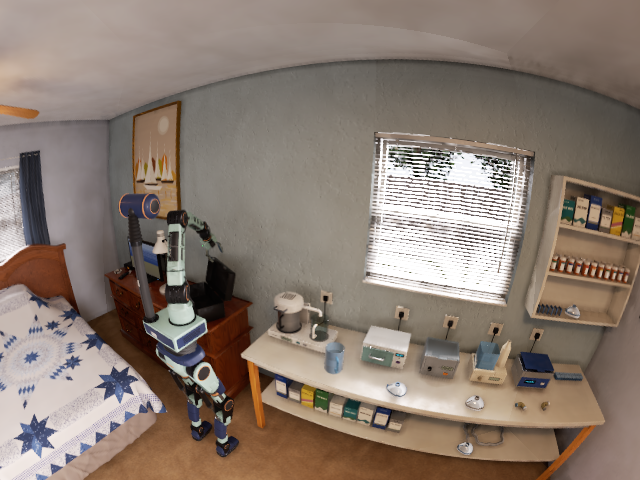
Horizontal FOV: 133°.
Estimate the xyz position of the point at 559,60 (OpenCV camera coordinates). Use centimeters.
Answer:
(108.0, -80.9, 71.5)

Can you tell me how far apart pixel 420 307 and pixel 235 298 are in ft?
4.52

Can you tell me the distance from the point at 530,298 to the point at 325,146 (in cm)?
147.0

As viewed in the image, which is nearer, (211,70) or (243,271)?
(211,70)

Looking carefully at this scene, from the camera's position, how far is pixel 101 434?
1010 mm

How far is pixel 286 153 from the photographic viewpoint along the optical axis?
5.440 feet

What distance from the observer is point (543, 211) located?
1.14m

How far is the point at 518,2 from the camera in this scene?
47.8 centimetres

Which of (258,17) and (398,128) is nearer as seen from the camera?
(258,17)

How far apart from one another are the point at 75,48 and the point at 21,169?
2.04 metres

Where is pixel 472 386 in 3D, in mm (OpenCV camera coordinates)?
(825, 793, 1191)

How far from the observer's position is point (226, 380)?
187.3 cm

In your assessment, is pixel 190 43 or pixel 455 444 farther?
pixel 455 444

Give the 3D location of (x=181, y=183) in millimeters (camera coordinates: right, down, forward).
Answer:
(-1172, -478, 2105)

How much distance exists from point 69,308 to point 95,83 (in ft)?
6.72

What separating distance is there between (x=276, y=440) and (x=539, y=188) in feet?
7.51

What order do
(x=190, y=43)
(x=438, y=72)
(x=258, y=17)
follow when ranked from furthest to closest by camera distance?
(x=438, y=72) → (x=190, y=43) → (x=258, y=17)

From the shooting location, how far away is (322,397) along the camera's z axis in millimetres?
1531

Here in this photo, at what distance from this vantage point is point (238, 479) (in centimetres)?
123.1

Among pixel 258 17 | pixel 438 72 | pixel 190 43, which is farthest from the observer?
pixel 438 72

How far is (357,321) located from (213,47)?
1.84 meters

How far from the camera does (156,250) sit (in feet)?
6.35

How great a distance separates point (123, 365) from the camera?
1.39 m
